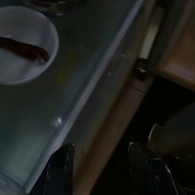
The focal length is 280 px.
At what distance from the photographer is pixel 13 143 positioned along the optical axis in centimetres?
40.5

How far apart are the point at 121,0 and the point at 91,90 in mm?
189

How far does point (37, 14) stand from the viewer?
43.9cm

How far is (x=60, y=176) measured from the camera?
8.1 centimetres

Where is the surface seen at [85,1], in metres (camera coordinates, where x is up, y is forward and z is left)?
(0.168, 0.497, 0.021)

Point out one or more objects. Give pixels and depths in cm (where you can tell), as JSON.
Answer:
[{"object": "dark red chilli", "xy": [10, 44], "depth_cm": 44.4}, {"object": "clear glass shelf", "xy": [70, 60]}]

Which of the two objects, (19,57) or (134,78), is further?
(134,78)

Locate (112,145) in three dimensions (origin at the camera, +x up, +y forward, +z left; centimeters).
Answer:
(-13.9, 78.2, -4.3)

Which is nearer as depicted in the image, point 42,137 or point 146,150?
point 146,150

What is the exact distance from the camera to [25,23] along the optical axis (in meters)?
0.452

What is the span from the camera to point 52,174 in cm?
8.1

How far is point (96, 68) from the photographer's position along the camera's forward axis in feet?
1.483

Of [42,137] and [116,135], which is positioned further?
[116,135]

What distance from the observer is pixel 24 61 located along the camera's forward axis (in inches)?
17.39

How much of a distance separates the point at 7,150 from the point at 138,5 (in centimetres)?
32.9

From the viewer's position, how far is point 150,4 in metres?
0.523

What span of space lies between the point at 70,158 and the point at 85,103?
0.337 metres

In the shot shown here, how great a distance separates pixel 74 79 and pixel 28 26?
0.113m
